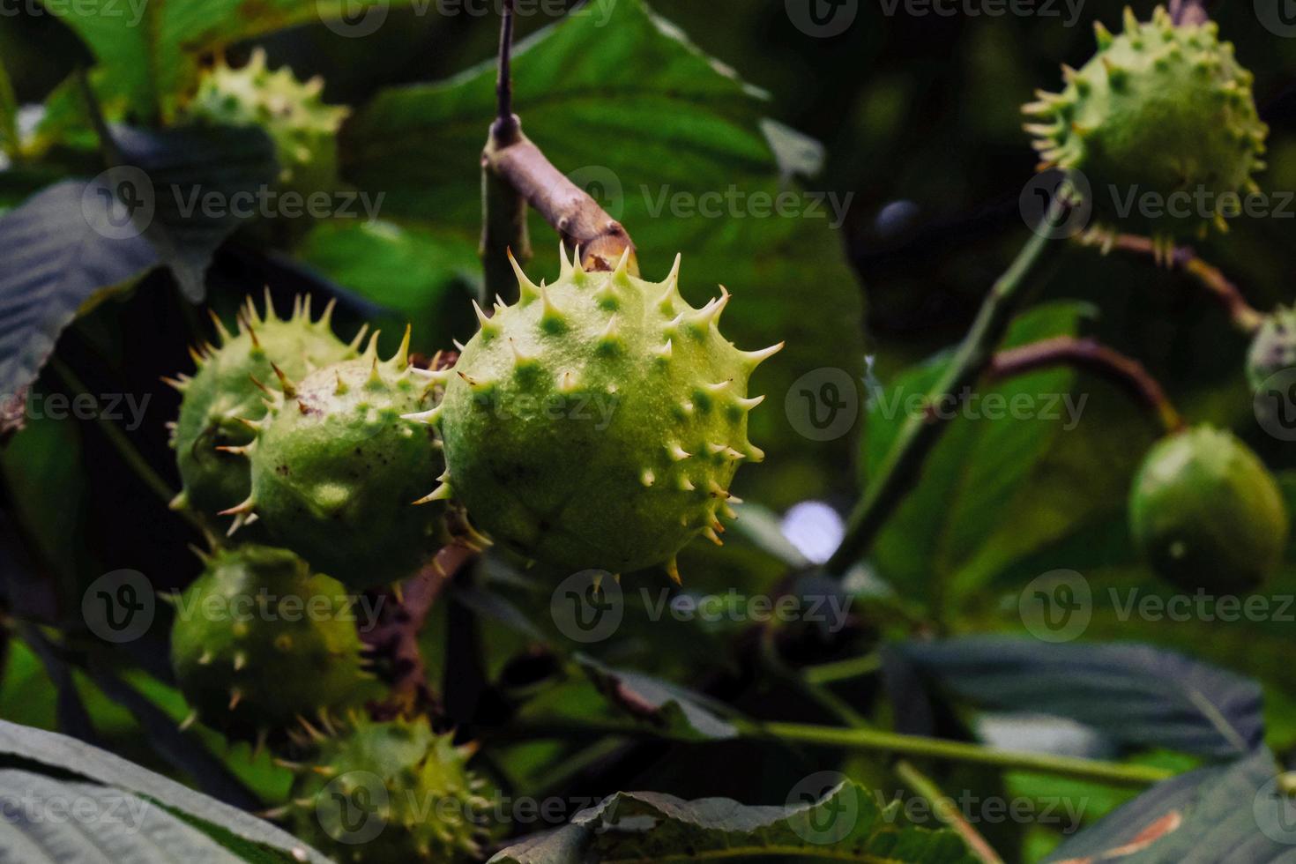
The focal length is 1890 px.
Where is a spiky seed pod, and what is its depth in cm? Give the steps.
Location: (598, 420)
Opposite edges: (440, 493), (779, 345)
Apparent size = sqrt((779 - 440)**2 + (493 - 345)**2) = 370 px
Physical size ~ 5.4 cm
Depth = focal length * physical size / apparent size = 1890 * 5.4 / 370 = 27.6 cm
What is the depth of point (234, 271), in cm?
37.9
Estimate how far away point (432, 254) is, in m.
0.427
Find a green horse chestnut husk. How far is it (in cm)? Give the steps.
Location: (349, 466)
Opposite edges: (344, 583), (375, 334)
Apparent size = sqrt((375 - 344)**2 + (583 - 334)**2) = 251 px
Physical size ~ 3.9 cm
Depth = focal length * physical size / apparent size = 1890 * 3.9 / 251 = 29.4 cm
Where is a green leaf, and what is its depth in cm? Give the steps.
Location: (1102, 690)
Opposite edges: (892, 649), (1262, 719)
Apparent size = sqrt((1262 - 892)**2 + (719 - 649)**2) = 377 px
Physical size ~ 8.1 cm
Depth = focal length * physical size / apparent size = 1890 * 8.1 / 377 = 40.6 cm
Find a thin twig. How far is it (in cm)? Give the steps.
Location: (860, 742)
Opposite edges: (493, 732), (1172, 773)
Apparent size = sqrt((1172 - 493)**2 + (773 - 732)**2) = 680 px
Physical size ~ 13.7 cm
Depth = focal length * physical size / apparent size = 1890 * 13.7 / 680 = 38.1 cm
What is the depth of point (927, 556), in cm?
48.3
